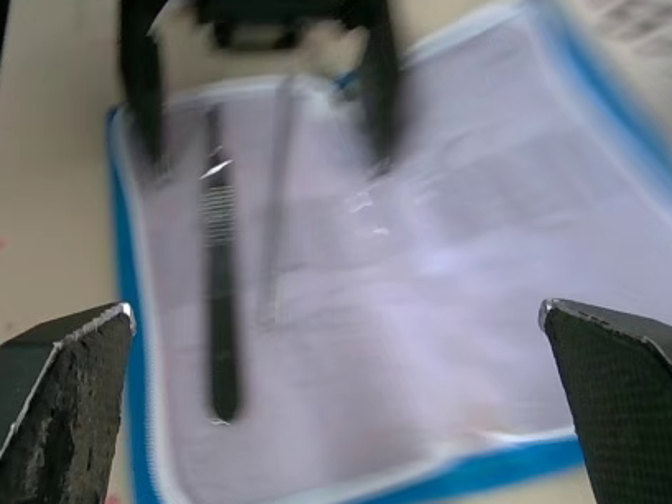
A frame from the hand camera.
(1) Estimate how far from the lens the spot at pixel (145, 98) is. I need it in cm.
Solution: 22.8
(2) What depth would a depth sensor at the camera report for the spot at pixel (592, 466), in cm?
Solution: 8.9
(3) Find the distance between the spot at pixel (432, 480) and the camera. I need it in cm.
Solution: 16.9
